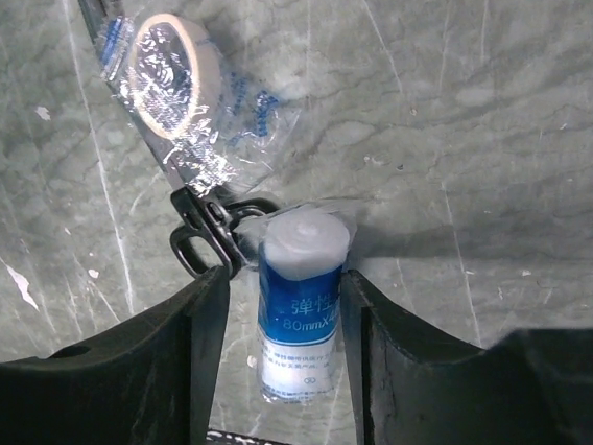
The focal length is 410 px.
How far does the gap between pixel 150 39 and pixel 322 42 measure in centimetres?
5.4

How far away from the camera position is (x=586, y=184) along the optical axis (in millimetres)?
117

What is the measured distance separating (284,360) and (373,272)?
1.91 inches

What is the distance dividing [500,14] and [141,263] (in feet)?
0.621

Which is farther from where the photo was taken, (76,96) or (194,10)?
(76,96)

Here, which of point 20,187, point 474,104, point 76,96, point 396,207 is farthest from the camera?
point 20,187

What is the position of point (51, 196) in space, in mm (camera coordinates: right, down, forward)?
(-129, -13, 215)

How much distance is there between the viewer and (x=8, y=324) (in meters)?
0.322

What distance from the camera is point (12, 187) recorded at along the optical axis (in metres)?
0.224

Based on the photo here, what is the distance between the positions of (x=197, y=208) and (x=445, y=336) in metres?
0.119

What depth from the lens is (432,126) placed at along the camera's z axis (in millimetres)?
125

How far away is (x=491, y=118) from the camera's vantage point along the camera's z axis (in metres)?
0.118

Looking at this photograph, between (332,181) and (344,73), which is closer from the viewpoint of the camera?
(344,73)

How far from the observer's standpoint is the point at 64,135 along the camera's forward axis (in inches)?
7.40

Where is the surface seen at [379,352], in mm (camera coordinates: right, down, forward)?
(16, 24, 77)

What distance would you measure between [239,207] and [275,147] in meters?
0.032

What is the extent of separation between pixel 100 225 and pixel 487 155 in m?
0.183

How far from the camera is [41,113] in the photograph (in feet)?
0.609

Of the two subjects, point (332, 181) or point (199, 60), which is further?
point (332, 181)

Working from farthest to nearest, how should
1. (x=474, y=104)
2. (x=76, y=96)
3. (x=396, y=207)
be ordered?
(x=76, y=96)
(x=396, y=207)
(x=474, y=104)

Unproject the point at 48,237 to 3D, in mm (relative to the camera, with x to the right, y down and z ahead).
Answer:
(-143, 9, 236)

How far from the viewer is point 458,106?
12.0cm

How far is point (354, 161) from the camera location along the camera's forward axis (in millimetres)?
141
